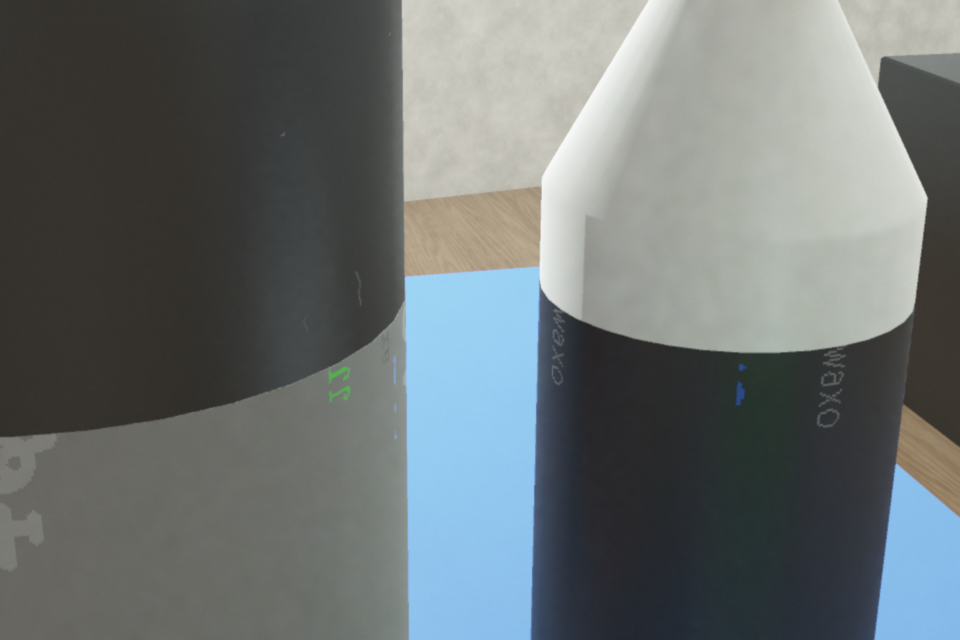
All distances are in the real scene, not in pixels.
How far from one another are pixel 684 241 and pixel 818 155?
0.026 m

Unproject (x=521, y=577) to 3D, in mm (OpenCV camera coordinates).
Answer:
(11, 70, 398)

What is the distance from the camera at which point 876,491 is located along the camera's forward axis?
0.264 meters

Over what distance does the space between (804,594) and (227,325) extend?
15.8 cm

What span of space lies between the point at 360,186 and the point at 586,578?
14.3 centimetres

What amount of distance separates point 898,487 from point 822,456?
8.35 inches

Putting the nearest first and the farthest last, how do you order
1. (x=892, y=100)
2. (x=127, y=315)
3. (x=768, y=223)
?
(x=127, y=315), (x=768, y=223), (x=892, y=100)

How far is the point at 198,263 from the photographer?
0.427 ft

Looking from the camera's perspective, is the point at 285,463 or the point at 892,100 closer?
the point at 285,463

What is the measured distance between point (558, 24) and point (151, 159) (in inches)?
132.98

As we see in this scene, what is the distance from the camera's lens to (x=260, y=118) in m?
0.130

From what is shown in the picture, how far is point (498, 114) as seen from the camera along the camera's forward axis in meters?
3.441

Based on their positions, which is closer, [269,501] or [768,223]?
[269,501]

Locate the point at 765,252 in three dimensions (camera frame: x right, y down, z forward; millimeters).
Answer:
(46, -11, 236)

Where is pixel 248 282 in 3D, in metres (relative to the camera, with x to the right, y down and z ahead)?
(-0.021, -0.003, 0.134)

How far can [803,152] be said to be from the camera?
23.8 centimetres

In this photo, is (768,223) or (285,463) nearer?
(285,463)

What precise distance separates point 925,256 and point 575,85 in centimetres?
141.0

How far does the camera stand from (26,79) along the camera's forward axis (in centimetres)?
11.9

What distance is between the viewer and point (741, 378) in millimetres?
243

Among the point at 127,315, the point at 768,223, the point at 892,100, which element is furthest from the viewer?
the point at 892,100

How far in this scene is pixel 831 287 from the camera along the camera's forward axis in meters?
0.240

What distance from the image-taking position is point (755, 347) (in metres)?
0.241
